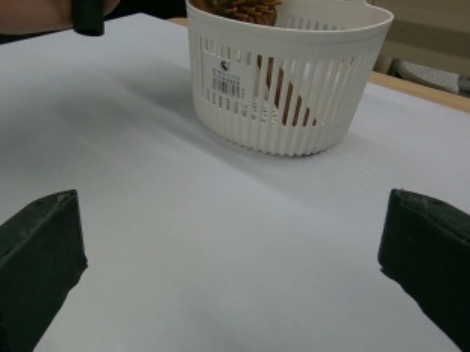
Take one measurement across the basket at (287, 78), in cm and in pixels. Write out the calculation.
Actual size ≈ 14.0 cm
Edges: (191, 78), (367, 78)
Size in the image = 367 - 191 = 176 px
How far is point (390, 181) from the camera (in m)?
0.254
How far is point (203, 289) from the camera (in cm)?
18.0
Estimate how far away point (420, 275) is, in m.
0.076
